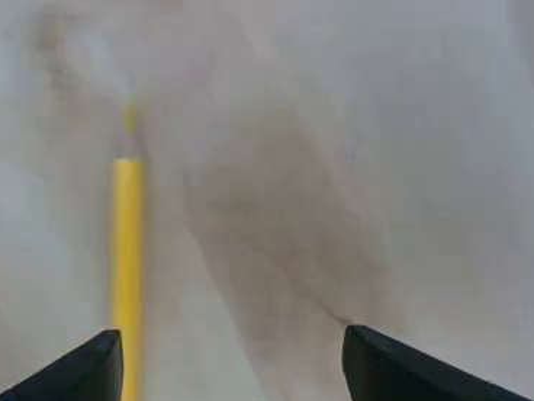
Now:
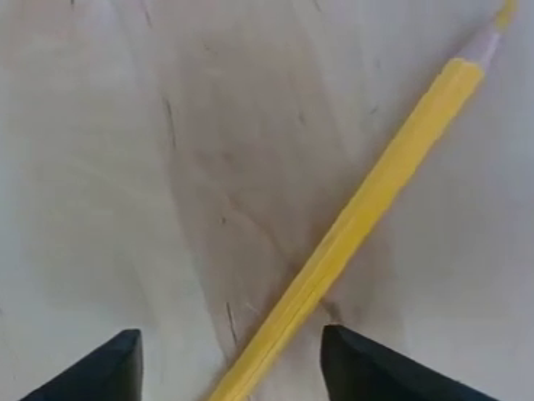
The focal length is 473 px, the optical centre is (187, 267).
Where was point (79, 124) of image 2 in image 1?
[116, 190]
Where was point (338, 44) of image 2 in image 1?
[313, 103]
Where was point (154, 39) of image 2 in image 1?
[167, 119]
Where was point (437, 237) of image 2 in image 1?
[424, 249]
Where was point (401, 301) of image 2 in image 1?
[402, 308]
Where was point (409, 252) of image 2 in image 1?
[402, 264]
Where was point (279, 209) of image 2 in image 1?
[284, 240]
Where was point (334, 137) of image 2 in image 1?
[321, 176]
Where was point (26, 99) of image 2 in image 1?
[74, 176]
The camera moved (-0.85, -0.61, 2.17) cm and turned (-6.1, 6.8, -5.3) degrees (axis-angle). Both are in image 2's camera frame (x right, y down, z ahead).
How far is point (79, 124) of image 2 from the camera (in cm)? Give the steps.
In image 1: (116, 190)
Lens distortion: small
With the camera's turn undone = (116, 190) rotated by (6.1, -6.8, 5.3) degrees = (65, 125)
Parallax in x = 65 - 79 = -14 px
Pixels from centre = 65 - 187 = -122 px
Depth = (focal length * move right - pixels from centre * move ahead) / parallax = (473 * (-0.85) - (-122) * 2.17) / (-14) = (-402.05 - (-264.74)) / (-14) = -137.31 / (-14) = 9.8 cm
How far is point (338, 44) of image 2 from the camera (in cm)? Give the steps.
In image 1: (313, 103)
Lens distortion: small
With the camera's turn undone = (313, 103) rotated by (6.1, -6.8, 5.3) degrees = (276, 60)
Parallax in x = 276 - 338 = -62 px
Pixels from centre = 276 - 187 = 89 px
Depth = (focal length * move right - pixels from centre * move ahead) / parallax = (473 * (-0.85) - 89 * 2.17) / (-62) = (-402.05 - 193.13) / (-62) = -595.18 / (-62) = 9.6 cm
